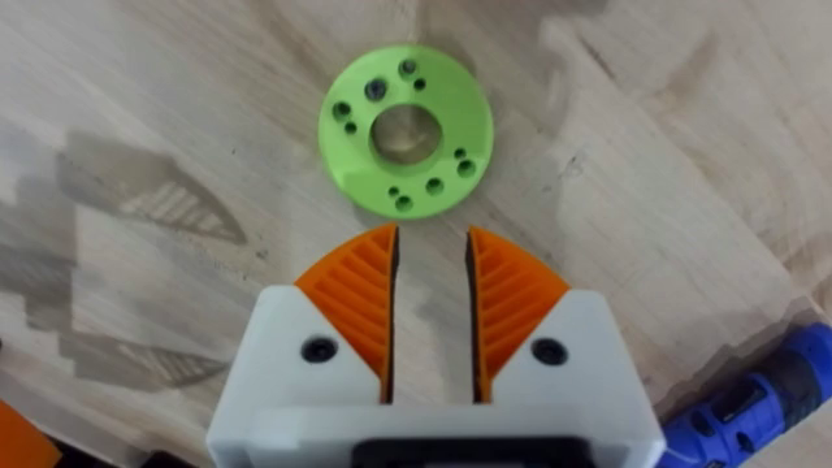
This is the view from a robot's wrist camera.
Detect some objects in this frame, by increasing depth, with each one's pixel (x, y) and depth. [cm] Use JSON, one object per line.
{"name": "green ring disc", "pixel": [377, 81], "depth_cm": 22.6}
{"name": "blue power tool", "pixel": [726, 428], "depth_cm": 31.5}

